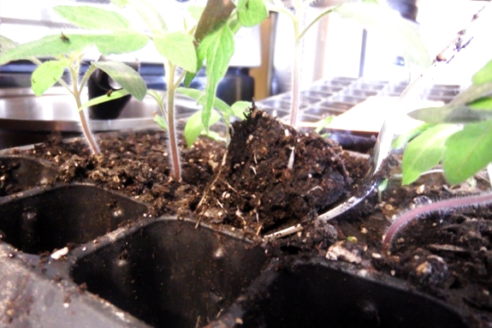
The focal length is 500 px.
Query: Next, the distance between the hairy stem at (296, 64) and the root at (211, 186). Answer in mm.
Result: Approx. 38 millimeters.
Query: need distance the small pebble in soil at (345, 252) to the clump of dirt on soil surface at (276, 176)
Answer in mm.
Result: Approx. 25 millimeters.
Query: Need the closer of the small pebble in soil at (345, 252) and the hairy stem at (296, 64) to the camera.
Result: The small pebble in soil.
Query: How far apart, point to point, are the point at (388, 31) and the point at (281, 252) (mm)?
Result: Approx. 49 millimeters.
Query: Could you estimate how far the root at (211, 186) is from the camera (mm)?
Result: Approx. 127 millimeters.
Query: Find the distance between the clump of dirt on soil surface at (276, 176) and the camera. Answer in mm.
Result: Approx. 120 millimeters.
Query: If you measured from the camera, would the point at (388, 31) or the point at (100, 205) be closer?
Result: The point at (388, 31).
